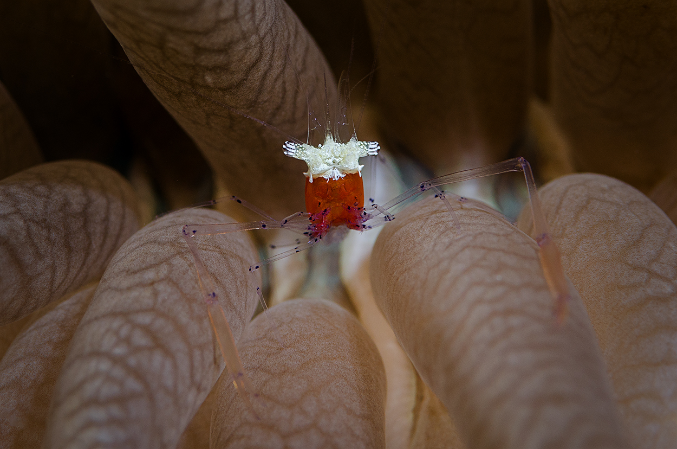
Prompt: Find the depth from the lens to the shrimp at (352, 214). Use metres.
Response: Looks like 0.036 m.

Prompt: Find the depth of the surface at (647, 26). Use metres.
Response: Looks like 0.028 m.

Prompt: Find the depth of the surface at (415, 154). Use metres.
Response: Looks like 0.038 m.

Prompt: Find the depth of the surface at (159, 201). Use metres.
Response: Looks like 0.038 m.

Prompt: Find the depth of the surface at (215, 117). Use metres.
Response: Looks like 0.028 m.

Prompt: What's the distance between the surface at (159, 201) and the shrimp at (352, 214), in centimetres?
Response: Looks like 1.3 cm.

